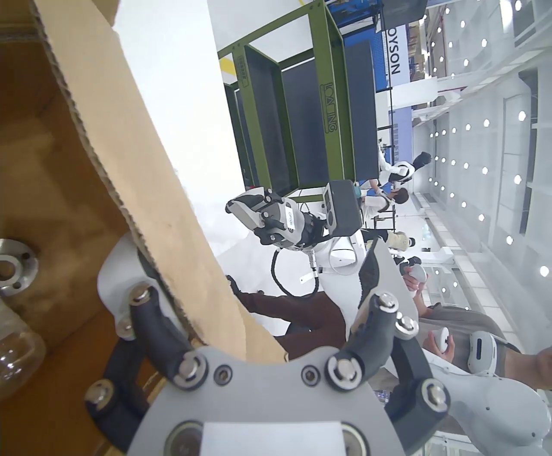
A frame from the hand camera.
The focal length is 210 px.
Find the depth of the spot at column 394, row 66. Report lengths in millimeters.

4128

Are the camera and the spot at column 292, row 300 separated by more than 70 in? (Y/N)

N.

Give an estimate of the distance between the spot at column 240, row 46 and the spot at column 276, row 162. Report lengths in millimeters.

492

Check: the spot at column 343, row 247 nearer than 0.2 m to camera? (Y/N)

N.

